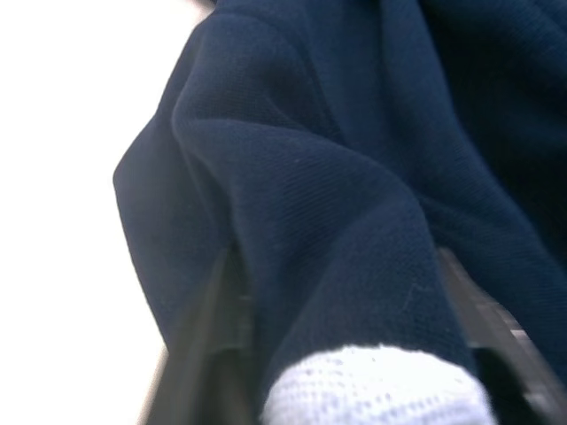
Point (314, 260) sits 6.9 centimetres from the camera.
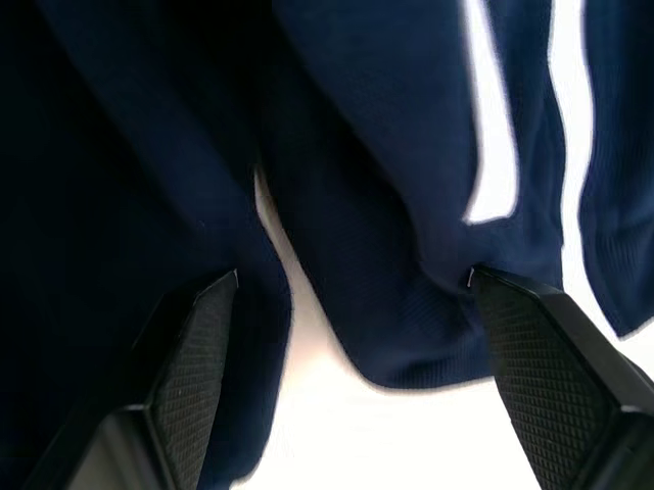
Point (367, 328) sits 11.3 centimetres from the camera.
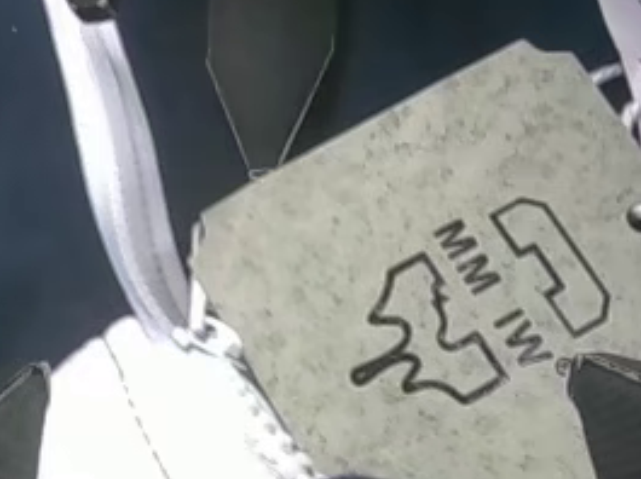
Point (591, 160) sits 17.2 centimetres from the camera.
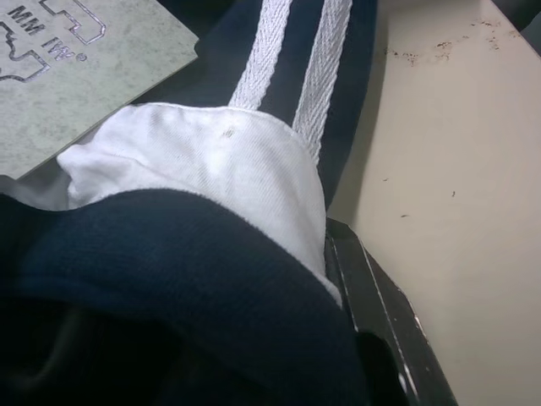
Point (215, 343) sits 6.0 centimetres from the camera.
